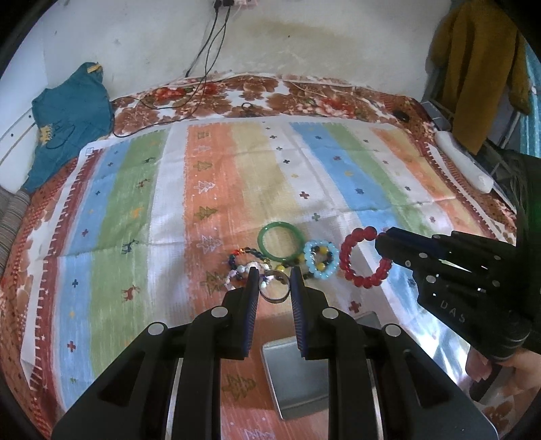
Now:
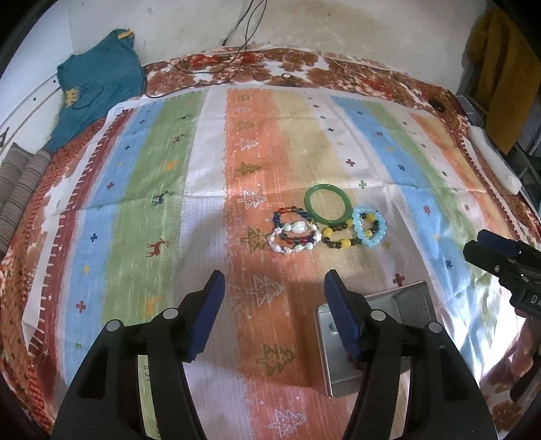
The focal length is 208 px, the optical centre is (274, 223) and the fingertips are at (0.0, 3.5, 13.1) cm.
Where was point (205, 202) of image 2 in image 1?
[168, 249]
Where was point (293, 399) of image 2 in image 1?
[259, 420]
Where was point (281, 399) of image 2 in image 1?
[248, 420]
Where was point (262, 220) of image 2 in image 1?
[219, 263]
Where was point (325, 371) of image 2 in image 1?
[274, 399]
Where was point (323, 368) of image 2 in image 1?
[272, 397]
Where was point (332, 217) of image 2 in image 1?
[285, 254]
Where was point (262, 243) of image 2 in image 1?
[219, 286]
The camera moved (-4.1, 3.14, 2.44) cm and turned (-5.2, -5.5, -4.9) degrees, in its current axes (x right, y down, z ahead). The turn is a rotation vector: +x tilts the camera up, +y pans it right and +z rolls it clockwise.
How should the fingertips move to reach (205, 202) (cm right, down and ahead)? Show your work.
In image 1: (168, 249)
Lens distortion: too large to triangulate
Depth by eye ≈ 29.3 cm
Right of the camera ≈ -10.0 cm
Down from the camera ≈ -3.0 cm
From the fingertips = (right, down, depth) − fingertips = (-10.0, -3.0, 29.3) − (0.0, 3.5, 13.1) = (-10.0, -6.5, 16.2) cm
Between the fingers? no
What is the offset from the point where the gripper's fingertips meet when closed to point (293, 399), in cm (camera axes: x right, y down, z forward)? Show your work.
In image 1: (259, 420)
Lens distortion: too large to triangulate
Depth by eye ≈ 16.5 cm
Right of the camera ≈ 2.1 cm
Down from the camera ≈ 19.1 cm
From the fingertips = (right, down, depth) − fingertips = (2.1, 19.1, 16.5) − (0.0, 3.5, 13.1) = (2.1, 15.6, 3.4) cm
Between the fingers? no
